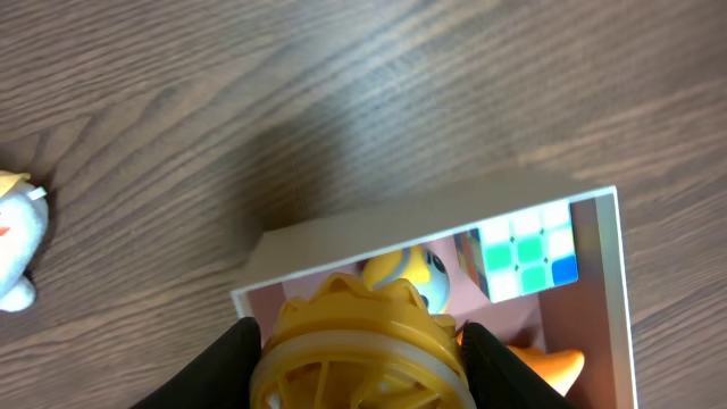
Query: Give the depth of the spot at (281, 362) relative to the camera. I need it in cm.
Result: That's 7.1cm.
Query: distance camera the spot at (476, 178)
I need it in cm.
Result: Somewhere near 26.4cm.
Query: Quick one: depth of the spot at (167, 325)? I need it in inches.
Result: The depth is 10.5in.
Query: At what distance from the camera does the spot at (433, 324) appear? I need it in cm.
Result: It's about 8.0cm away.
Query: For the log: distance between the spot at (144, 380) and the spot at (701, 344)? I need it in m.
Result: ~0.456m
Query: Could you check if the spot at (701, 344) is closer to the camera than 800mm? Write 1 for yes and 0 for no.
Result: 1
